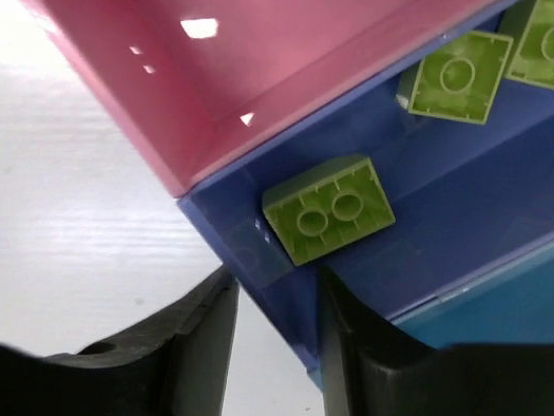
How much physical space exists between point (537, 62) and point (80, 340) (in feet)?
0.828

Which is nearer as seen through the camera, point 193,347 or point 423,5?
point 193,347

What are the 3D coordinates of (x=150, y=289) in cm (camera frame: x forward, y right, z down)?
(21.5, -6.5, 4.2)

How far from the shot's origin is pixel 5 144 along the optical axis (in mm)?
184

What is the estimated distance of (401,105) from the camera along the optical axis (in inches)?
6.62

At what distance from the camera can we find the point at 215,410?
0.112 metres

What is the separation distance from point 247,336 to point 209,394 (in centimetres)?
12.8

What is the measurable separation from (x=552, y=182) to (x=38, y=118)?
0.691 feet

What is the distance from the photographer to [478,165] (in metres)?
0.177

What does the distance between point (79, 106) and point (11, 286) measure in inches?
4.05

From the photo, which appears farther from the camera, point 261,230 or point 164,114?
point 261,230

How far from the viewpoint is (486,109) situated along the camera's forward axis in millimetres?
150

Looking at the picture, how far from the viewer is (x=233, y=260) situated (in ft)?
0.412

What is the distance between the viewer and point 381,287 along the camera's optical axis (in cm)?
15.7

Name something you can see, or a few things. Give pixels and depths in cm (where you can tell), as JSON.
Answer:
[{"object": "light-blue box", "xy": [535, 298]}, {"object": "dark blue container", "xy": [451, 192], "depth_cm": 17.4}, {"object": "pink box", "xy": [292, 34], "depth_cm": 16.4}]

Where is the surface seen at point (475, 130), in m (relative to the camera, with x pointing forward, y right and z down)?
(0.178, 0.086, -0.034)

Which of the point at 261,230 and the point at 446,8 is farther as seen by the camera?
the point at 261,230

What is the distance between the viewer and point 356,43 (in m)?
0.150
